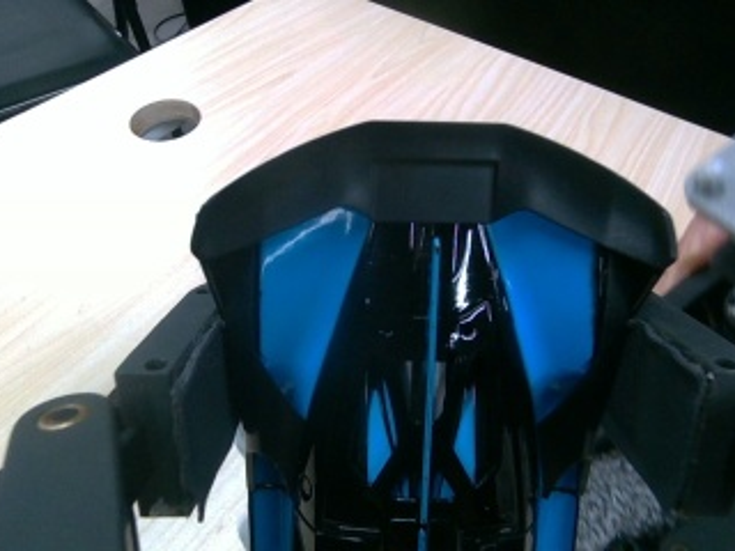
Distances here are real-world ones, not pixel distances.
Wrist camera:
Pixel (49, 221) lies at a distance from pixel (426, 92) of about 28 cm.
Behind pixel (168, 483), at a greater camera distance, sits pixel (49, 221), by 22 cm.
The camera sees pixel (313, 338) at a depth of 8 cm.
